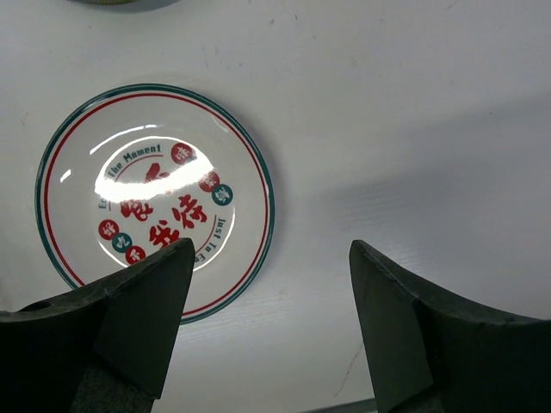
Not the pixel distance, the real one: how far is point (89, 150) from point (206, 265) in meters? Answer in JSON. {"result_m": 0.138}
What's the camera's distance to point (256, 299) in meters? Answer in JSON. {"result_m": 0.300}
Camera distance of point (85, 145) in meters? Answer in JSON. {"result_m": 0.279}
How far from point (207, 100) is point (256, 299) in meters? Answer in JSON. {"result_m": 0.174}
